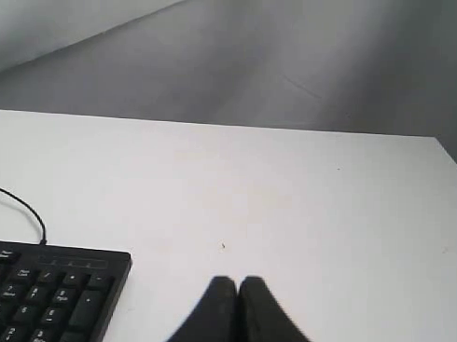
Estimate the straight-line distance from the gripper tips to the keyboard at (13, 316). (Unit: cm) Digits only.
25.2
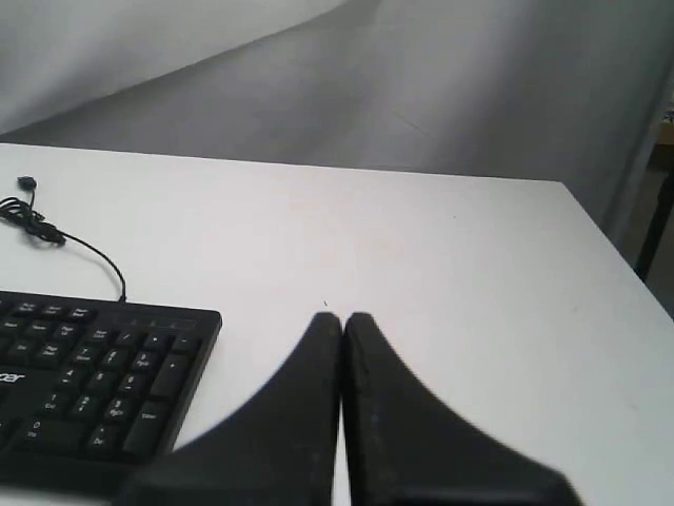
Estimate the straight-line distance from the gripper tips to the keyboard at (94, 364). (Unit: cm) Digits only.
26.7
